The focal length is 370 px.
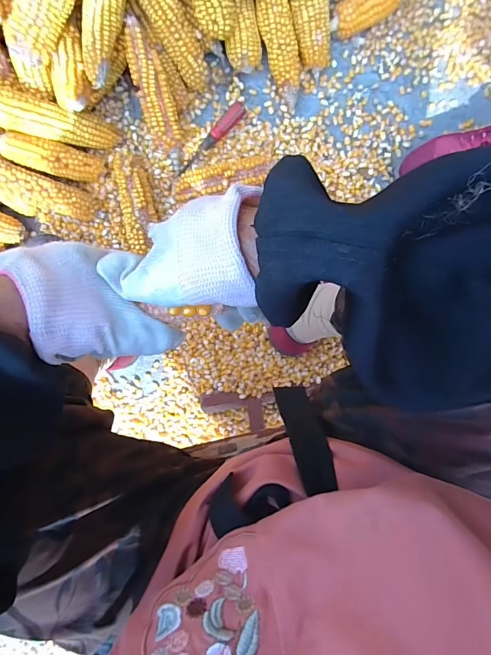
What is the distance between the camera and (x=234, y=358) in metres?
0.61

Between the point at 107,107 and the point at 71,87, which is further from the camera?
the point at 107,107

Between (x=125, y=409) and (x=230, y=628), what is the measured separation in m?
0.50

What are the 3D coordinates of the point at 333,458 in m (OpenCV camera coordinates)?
(0.068, 0.102, 0.288)

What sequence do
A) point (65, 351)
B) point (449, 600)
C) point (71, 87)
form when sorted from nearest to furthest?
point (449, 600)
point (65, 351)
point (71, 87)

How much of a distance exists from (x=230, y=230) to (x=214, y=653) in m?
0.21

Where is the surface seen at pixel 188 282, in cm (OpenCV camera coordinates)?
(-3.3, -2.6, 21.4)

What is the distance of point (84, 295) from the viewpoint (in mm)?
220

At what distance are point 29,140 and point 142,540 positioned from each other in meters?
0.53

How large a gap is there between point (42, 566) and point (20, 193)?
48.2 cm

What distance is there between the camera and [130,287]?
23.1cm

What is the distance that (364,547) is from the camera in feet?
0.62

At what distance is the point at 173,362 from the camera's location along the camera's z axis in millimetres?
630

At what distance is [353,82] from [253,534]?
2.038ft

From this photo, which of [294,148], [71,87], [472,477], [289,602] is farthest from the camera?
[294,148]

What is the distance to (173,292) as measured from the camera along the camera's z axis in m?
0.22

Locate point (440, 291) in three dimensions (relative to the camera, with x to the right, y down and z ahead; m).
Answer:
(0.091, -0.017, 0.173)

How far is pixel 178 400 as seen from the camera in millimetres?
635

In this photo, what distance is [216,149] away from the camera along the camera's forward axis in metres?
0.57

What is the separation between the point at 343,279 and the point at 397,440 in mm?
199

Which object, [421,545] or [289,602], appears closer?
[421,545]

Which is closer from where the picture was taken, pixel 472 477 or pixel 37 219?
pixel 472 477

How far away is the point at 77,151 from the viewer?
54.8cm
